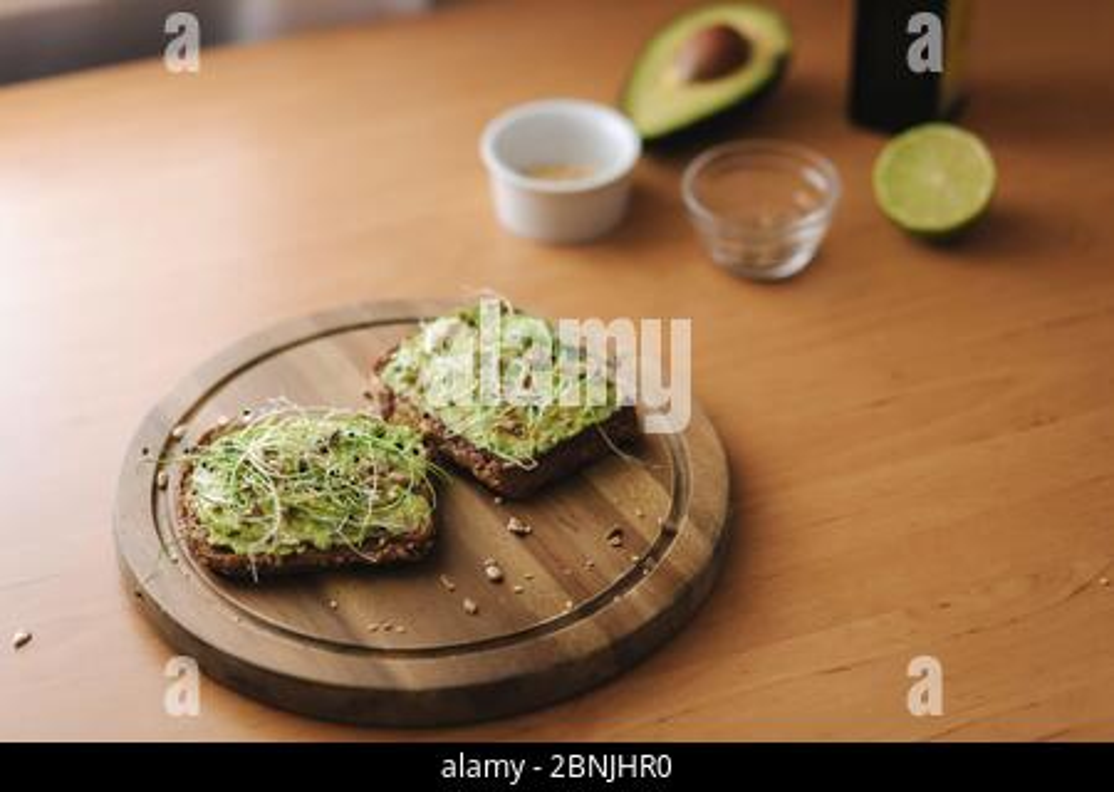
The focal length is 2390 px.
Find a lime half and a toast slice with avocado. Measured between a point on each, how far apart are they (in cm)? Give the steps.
Lime half: at (934, 179), depth ~ 109.6 cm
Toast slice with avocado: at (501, 419), depth ~ 96.5 cm
Offset across the image ~ 22.4 cm
Depth offset = 109.6 - 96.5 = 13.1 cm
Total distance = sqrt(offset across the image**2 + depth offset**2) = sqrt(22.4**2 + 13.1**2) = 25.9 cm
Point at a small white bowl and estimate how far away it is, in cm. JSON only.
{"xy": [560, 149], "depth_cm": 113.6}
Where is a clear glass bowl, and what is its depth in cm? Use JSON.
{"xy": [761, 206], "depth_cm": 112.0}
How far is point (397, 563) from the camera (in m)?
0.92
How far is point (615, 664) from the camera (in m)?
0.90
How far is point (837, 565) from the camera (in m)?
0.94
